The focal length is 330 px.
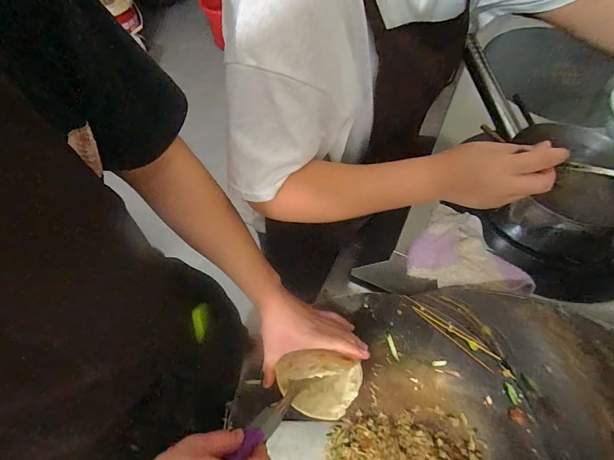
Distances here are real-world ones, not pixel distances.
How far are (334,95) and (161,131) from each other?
215mm

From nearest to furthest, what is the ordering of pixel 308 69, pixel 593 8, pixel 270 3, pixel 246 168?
pixel 270 3
pixel 308 69
pixel 246 168
pixel 593 8

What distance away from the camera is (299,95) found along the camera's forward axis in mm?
319

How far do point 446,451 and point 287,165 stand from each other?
424 millimetres

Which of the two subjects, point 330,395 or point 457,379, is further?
point 457,379

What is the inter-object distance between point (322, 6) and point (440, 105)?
49.6 cm

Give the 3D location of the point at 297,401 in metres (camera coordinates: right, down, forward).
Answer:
(-0.013, 0.217, 0.422)

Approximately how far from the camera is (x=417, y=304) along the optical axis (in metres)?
0.535

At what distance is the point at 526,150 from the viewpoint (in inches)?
12.09

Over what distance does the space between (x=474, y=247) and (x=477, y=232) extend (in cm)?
2.4

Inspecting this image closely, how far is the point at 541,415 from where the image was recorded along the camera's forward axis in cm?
45.6

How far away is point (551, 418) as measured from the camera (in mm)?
452

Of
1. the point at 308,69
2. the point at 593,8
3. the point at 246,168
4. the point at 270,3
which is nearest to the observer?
the point at 270,3

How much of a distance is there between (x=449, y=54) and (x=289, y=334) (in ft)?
1.323

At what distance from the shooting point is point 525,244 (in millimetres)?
483

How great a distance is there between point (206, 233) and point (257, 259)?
77 mm

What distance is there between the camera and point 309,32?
28.2 centimetres

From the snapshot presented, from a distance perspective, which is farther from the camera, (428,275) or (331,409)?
(428,275)

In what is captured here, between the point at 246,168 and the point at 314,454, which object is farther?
the point at 314,454

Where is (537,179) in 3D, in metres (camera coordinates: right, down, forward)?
(0.215, -0.048, 0.312)

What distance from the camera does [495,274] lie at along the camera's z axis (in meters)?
0.456

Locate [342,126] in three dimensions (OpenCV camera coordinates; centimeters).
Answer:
(4.1, -12.4, 39.1)

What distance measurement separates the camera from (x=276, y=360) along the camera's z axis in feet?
1.508
